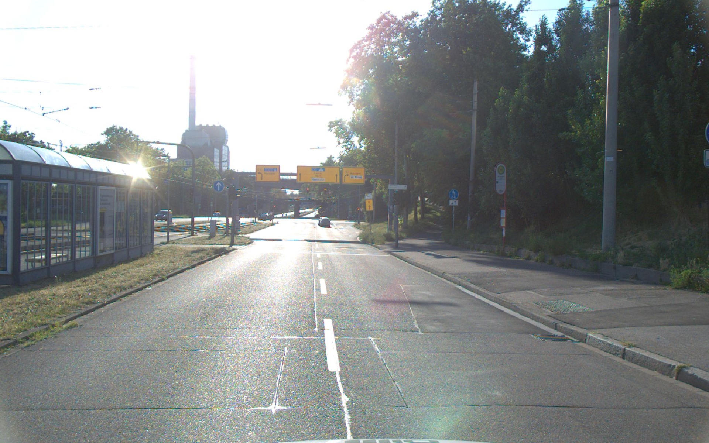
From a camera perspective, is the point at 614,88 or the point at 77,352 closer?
the point at 77,352

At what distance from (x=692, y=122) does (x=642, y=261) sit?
458 centimetres

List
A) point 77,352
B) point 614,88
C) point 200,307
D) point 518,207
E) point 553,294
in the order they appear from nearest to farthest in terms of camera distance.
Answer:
point 77,352 → point 200,307 → point 553,294 → point 614,88 → point 518,207

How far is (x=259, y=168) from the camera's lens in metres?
61.5

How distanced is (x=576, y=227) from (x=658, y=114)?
24.2 feet

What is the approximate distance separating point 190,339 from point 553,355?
4385 millimetres

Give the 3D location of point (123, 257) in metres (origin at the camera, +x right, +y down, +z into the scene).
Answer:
(-7.49, 1.21, 18.90)

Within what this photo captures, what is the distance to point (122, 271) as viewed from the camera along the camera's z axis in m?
15.5

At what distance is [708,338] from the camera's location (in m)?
7.19

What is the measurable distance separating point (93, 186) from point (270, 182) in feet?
149

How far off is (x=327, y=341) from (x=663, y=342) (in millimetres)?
4060

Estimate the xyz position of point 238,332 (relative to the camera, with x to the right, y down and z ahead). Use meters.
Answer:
(-1.64, 1.46, 8.01)

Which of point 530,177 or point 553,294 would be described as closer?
point 553,294

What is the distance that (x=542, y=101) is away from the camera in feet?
78.5

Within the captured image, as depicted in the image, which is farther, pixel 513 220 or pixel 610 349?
pixel 513 220

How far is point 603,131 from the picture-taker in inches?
703

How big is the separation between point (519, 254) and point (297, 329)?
50.4 feet

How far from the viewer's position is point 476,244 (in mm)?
28366

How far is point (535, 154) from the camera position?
81.6 feet

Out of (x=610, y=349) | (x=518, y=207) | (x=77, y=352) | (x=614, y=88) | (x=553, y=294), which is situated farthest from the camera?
(x=518, y=207)

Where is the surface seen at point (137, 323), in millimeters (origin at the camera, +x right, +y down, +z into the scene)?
(-3168, 1424, 8470)

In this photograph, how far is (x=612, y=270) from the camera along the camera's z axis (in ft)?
48.5

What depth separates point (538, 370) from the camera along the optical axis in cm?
629
